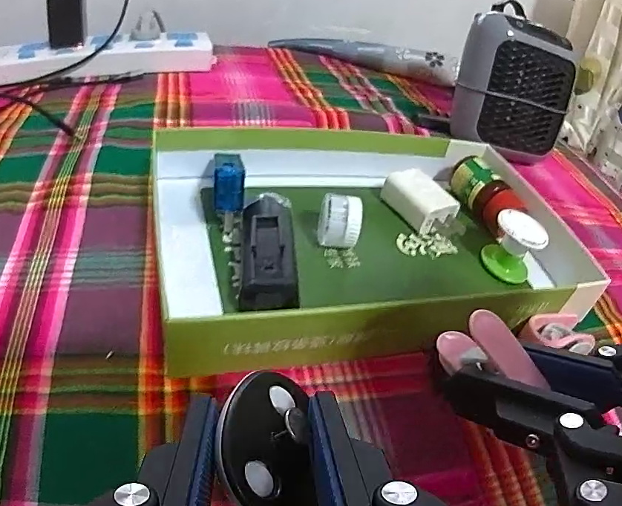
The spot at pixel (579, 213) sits 14.2 inches from the camera.
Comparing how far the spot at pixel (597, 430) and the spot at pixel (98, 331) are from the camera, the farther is the spot at pixel (98, 331).
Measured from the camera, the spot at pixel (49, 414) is 5.6 inches away.
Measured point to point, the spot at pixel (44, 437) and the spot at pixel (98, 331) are 2.1 inches apart.
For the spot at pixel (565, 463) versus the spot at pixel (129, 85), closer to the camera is the spot at pixel (565, 463).
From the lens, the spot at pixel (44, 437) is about 5.4 inches away.
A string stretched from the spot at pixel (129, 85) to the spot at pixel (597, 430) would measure 16.9 inches.
